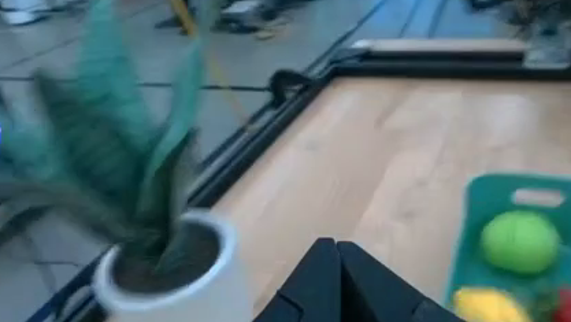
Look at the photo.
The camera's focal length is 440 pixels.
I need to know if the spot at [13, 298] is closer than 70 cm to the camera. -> Nope
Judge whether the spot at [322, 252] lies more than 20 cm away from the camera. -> Nope
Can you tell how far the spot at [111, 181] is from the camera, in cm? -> About 27 cm.
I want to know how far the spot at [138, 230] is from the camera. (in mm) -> 266 mm from the camera.
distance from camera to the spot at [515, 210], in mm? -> It's roughly 333 mm from the lens.
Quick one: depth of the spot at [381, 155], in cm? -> Roughly 50 cm from the viewpoint.
